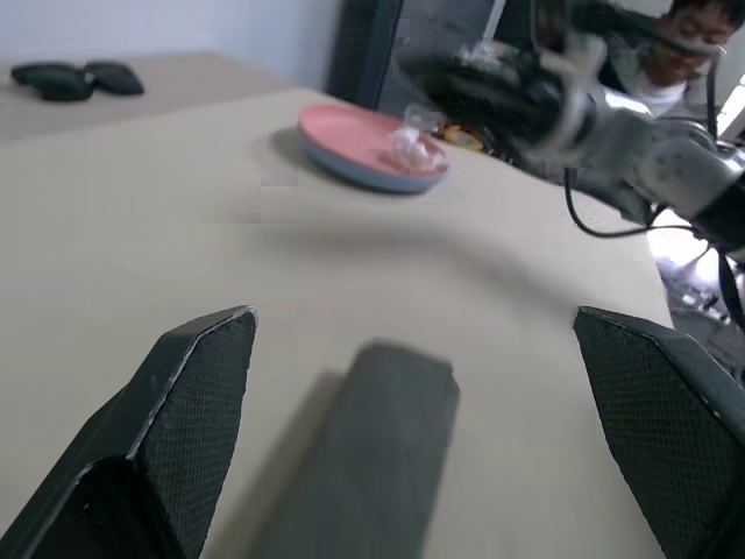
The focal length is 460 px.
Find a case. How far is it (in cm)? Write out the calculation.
Location: (374, 453)
Endpoints: (315, 441), (434, 505)
Apparent size = √((434 − 315)² + (505 − 441)²) = 135 px
Real size ≈ 5.5 cm
Distance = focal length × real size ÷ apparent size = 460 × 5.5 ÷ 135 = 18.7 cm
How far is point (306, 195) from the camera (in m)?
0.448
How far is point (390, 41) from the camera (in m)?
1.077
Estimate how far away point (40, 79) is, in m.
0.472
